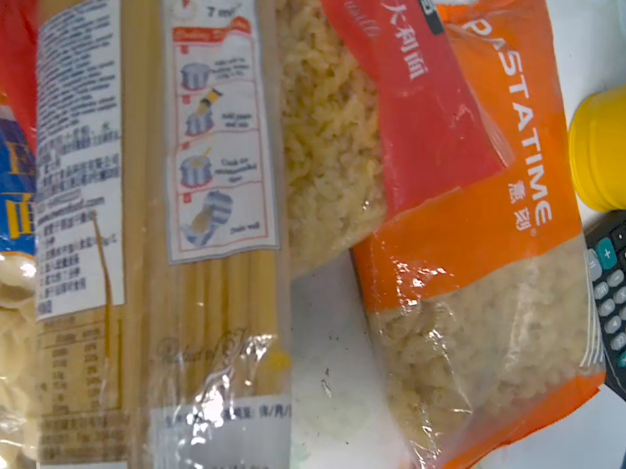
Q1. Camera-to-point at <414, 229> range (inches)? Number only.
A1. 10.4

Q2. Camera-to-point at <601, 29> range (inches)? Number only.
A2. 16.8

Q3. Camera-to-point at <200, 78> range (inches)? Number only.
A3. 4.7

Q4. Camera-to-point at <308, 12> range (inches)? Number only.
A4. 7.9

